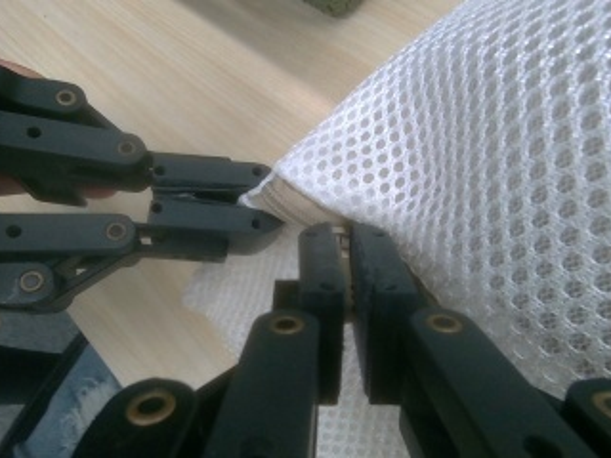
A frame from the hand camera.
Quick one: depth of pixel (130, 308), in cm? Approximately 20 cm.
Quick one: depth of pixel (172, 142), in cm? Approximately 22 cm.
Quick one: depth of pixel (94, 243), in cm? Approximately 11 cm.
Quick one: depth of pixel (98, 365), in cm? Approximately 27 cm.
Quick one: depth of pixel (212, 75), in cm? Approximately 22 cm.
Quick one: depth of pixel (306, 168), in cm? Approximately 11 cm.
